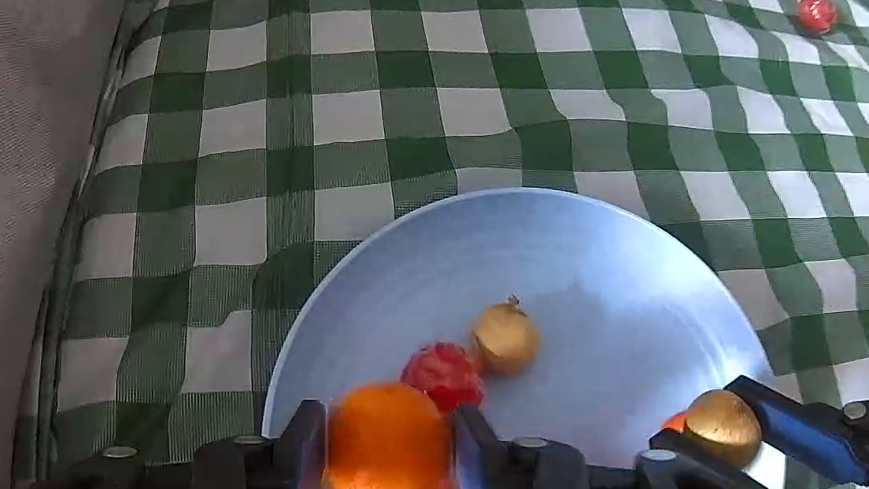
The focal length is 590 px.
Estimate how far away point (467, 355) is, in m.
0.223
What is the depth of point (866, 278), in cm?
24.6
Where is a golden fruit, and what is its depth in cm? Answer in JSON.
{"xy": [505, 337], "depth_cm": 20.9}
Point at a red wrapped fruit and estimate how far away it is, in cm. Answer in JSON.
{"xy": [445, 373], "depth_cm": 19.8}
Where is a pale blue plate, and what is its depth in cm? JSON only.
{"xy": [606, 250], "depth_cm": 23.2}
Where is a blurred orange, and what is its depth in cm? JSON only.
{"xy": [388, 449], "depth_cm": 12.8}
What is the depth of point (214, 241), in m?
0.244
